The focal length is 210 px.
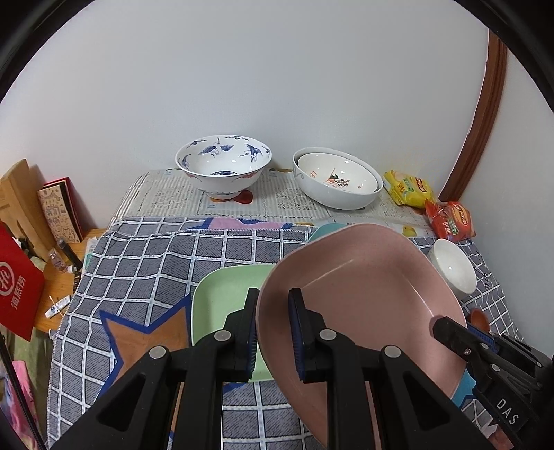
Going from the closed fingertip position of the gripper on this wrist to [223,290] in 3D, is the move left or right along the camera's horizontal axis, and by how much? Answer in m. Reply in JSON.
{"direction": "left", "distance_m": 0.062}

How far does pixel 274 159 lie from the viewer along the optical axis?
48.9cm

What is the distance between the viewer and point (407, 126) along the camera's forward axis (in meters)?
0.436

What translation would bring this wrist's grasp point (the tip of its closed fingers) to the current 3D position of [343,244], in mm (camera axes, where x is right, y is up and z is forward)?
(50, 32, 17)

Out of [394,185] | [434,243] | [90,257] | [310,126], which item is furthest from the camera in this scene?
[394,185]

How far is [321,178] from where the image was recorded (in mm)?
467

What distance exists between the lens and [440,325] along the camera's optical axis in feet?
0.379

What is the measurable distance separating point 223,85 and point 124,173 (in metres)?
0.335

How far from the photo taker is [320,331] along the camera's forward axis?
82mm

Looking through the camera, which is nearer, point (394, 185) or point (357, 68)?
point (357, 68)

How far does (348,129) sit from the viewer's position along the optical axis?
1.466ft

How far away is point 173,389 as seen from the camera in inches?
2.38

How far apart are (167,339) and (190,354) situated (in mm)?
172

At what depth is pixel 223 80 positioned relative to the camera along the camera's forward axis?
33.9 cm

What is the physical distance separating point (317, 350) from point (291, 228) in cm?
27.6

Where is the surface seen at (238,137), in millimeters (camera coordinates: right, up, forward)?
(-76, 225, 421)

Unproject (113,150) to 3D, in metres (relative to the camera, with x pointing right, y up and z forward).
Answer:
(-0.404, 0.229, 0.388)

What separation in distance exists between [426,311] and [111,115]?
2.122 feet

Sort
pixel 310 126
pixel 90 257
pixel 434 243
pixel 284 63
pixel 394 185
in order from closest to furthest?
pixel 90 257 → pixel 434 243 → pixel 284 63 → pixel 310 126 → pixel 394 185

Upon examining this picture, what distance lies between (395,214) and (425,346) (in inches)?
15.35

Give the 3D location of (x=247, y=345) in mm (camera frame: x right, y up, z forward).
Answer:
(-10, -42, 77)

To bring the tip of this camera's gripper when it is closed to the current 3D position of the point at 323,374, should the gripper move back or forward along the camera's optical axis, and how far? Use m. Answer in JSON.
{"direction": "back", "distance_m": 0.063}

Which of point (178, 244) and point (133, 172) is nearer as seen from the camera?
point (178, 244)

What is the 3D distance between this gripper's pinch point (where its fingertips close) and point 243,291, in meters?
0.139

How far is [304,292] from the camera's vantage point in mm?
138

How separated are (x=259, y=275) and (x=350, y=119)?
42.1cm

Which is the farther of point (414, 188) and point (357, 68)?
point (414, 188)
